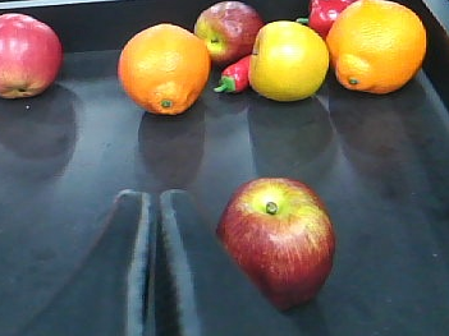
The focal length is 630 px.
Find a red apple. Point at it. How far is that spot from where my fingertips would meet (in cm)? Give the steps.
Where the fingertips would meet: at (154, 239), depth ≈ 12.0 cm
Red apple: at (274, 228), depth ≈ 39.4 cm
Forward = object depth − fingertip depth = 39.4 − 12.0 = 27.4 cm
Right of the fingertips ≈ 7.4 cm
Down from the fingertips ≈ 6.1 cm
Straight-line distance = √(forward² + right² + down²) = √(27.4² + 7.4² + 6.1²) = 29.0 cm
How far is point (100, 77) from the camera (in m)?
0.77
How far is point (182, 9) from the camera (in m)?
0.80
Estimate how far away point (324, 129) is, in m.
0.61
